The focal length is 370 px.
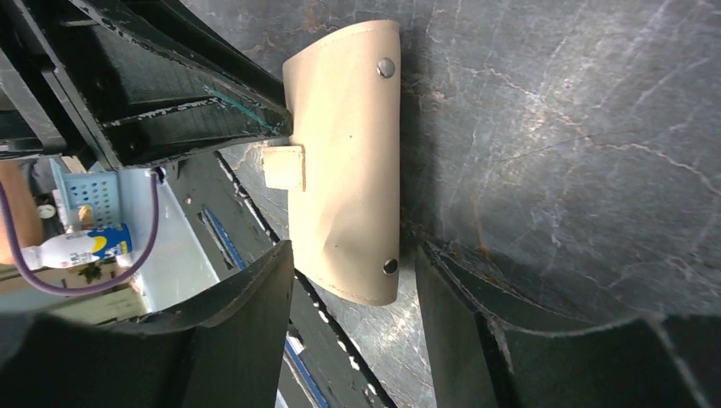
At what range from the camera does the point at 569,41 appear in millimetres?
99

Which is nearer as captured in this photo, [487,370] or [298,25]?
[487,370]

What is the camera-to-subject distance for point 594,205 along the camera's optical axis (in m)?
0.102

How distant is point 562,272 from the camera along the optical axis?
112 millimetres

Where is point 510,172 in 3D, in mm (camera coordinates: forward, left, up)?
(118, -49, 11)

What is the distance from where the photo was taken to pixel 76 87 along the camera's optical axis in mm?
141

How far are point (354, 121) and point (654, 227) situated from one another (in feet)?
0.311

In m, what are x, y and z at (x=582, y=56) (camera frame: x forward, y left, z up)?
(0.097, -0.060, 0.040)

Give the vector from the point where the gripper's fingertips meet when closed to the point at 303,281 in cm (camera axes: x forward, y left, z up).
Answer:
(8.8, 3.4, -3.3)

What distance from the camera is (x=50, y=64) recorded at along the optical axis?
139 millimetres

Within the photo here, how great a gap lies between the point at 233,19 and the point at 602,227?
240mm

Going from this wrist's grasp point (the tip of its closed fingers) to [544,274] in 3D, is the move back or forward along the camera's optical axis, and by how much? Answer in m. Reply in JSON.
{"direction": "back", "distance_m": 0.033}

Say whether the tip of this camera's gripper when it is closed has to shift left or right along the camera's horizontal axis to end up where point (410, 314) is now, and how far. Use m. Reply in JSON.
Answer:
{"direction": "right", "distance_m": 0.025}

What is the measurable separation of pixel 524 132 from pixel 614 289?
2.04 inches

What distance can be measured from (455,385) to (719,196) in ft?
0.245

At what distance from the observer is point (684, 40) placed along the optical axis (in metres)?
0.082

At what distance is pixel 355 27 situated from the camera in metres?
0.128

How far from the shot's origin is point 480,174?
0.127m

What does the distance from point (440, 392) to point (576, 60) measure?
0.100m

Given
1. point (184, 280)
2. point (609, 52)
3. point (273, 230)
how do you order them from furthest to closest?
point (184, 280), point (273, 230), point (609, 52)

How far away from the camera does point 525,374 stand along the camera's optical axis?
54mm

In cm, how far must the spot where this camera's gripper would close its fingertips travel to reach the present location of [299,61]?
8.4

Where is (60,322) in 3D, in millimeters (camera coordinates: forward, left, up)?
(37, 30, -12)

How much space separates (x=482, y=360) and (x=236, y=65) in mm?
171

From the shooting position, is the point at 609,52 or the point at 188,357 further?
the point at 609,52

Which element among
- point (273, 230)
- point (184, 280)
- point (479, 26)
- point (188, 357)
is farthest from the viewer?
point (184, 280)

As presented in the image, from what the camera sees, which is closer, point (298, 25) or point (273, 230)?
point (298, 25)
